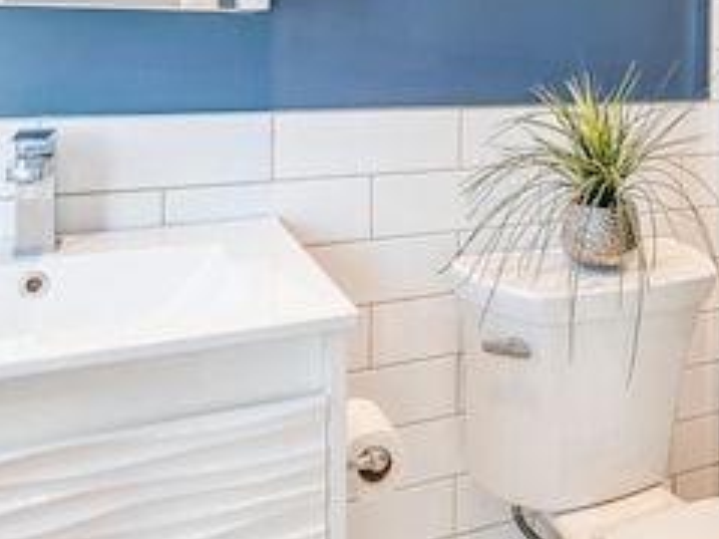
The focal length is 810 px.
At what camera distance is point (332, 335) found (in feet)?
2.86

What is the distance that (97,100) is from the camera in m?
1.19

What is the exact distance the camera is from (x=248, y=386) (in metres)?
0.87

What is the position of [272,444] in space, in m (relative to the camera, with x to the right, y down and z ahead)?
(-0.08, 0.16, 0.88)

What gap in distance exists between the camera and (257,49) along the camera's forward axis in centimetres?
123

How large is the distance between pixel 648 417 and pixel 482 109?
550 millimetres

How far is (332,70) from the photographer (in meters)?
1.25

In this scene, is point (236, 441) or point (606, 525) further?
point (606, 525)

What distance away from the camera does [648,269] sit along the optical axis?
118cm

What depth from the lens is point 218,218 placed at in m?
1.26

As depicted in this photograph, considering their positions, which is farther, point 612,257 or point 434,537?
point 434,537

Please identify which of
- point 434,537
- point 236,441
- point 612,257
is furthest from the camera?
point 434,537

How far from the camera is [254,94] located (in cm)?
124

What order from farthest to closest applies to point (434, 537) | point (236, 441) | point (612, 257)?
1. point (434, 537)
2. point (612, 257)
3. point (236, 441)

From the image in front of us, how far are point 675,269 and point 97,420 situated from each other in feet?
2.61

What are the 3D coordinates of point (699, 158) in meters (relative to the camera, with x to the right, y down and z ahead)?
(0.65, -0.21, 1.46)

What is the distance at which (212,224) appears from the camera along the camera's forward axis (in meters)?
1.25

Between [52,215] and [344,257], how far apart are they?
0.41 meters

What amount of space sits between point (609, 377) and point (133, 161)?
745mm

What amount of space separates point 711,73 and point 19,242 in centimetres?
117

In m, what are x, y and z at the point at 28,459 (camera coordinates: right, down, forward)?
(-0.28, 0.16, 0.83)

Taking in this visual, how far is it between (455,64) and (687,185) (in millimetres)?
522

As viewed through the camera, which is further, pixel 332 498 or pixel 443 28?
pixel 443 28
